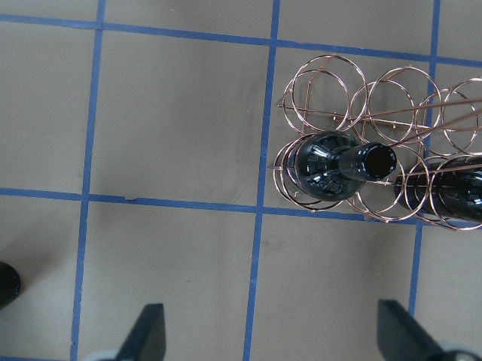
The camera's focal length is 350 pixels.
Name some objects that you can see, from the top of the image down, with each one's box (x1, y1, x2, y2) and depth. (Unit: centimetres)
1. dark glass bottle: [287, 132, 396, 202], 32.3 cm
2. dark glass bottle: [395, 156, 482, 223], 37.0 cm
3. black cylindrical object: [0, 262, 21, 308], 46.8 cm

